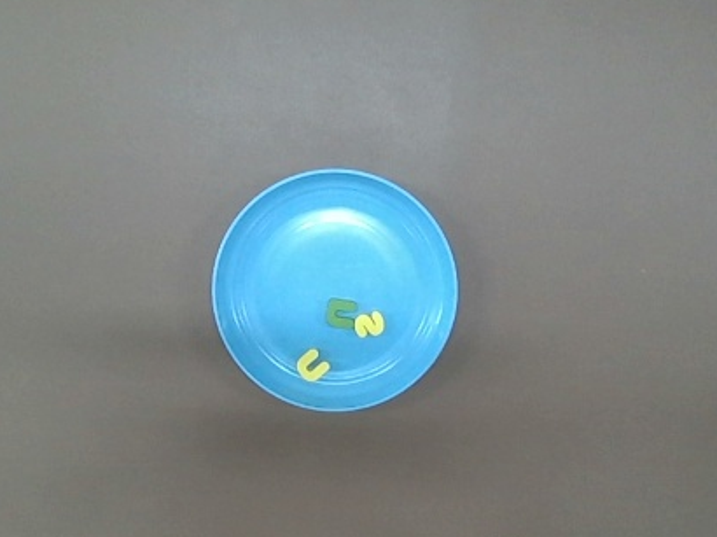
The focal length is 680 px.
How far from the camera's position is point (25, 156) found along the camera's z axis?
55.1 centimetres

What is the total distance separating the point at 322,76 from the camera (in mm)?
554

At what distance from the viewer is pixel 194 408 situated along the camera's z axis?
0.577 m

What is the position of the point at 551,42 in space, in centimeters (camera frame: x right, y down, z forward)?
(15.5, -18.1, 55.8)

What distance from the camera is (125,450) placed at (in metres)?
0.579

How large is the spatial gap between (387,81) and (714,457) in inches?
17.10

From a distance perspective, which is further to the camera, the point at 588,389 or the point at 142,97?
the point at 588,389

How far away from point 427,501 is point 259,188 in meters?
0.309

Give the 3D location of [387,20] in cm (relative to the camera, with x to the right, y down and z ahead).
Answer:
(2.3, -19.8, 55.1)

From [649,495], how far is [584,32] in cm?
40.2

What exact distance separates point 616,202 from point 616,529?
292 mm

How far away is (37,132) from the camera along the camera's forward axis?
1.801 ft

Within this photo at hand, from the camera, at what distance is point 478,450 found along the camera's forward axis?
0.591 meters

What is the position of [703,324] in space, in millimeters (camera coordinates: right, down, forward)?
(296, 48, 586)

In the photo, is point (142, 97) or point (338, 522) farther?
point (338, 522)

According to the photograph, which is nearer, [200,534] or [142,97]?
[142,97]

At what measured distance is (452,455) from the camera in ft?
1.936

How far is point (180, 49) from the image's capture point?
54.7cm

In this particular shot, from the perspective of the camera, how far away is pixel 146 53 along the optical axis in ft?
1.792

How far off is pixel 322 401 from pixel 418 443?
97 mm

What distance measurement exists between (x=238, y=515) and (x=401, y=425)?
166 millimetres
